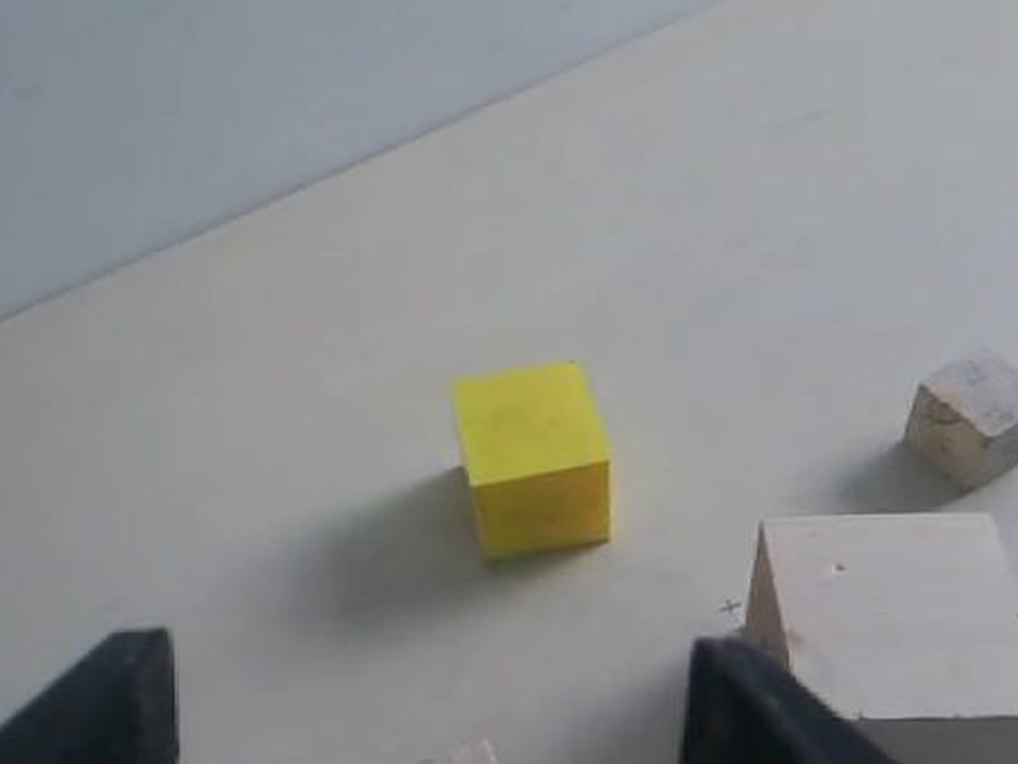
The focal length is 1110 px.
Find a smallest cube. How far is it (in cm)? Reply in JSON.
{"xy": [980, 413], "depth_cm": 48.0}
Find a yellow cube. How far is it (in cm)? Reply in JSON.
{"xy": [531, 434], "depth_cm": 47.8}
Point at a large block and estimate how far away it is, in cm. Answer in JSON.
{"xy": [894, 615], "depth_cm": 38.0}
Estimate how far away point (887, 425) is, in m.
0.53
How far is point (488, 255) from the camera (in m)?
0.65
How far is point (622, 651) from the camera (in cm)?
47.4
